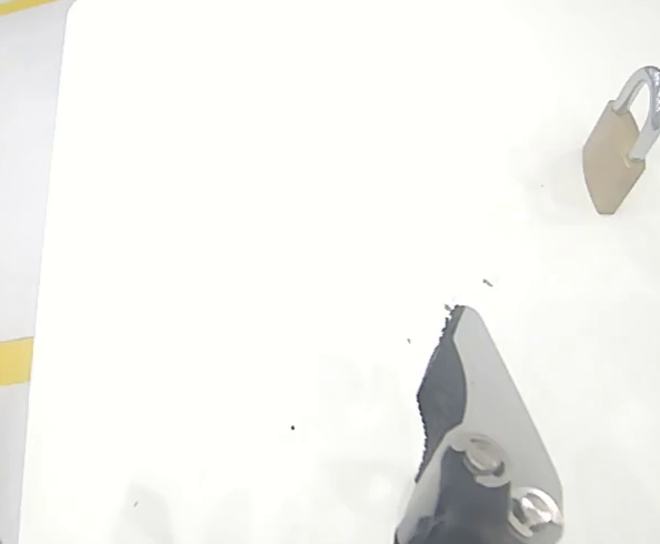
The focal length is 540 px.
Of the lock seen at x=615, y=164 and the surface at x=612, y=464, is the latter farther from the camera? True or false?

false

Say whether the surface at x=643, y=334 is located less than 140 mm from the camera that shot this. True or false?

false

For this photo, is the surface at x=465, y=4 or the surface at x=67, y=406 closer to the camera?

surface at x=67, y=406

